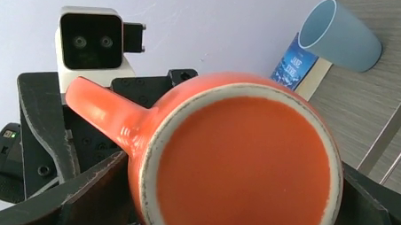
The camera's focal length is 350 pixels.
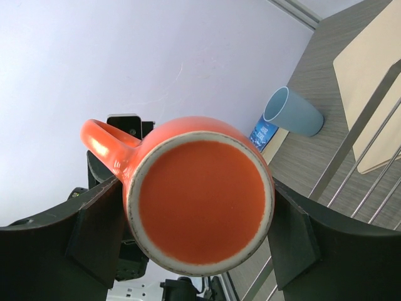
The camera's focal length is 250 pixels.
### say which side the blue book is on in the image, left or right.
right

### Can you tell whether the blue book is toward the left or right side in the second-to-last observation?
right

